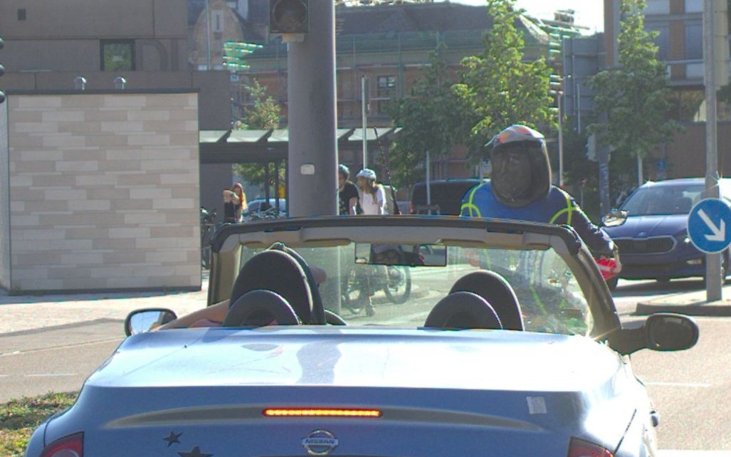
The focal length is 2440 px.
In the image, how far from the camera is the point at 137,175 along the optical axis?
114 ft

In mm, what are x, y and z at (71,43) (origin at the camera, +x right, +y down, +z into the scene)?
(-8694, -5424, 72162)

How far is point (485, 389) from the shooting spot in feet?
19.4

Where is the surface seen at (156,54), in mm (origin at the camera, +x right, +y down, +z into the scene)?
(-6253, -5166, 72882)

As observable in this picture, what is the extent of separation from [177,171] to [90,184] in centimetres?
124

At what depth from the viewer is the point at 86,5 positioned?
72229 mm

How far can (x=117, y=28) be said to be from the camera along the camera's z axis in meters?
72.4

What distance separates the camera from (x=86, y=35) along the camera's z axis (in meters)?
72.3

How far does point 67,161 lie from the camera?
34.5 m

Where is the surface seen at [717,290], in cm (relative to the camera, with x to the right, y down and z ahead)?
(408, 71, 2821)

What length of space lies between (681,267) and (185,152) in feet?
24.5

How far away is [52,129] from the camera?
34504 millimetres

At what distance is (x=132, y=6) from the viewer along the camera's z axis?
72.5m

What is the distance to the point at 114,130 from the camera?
34.7m
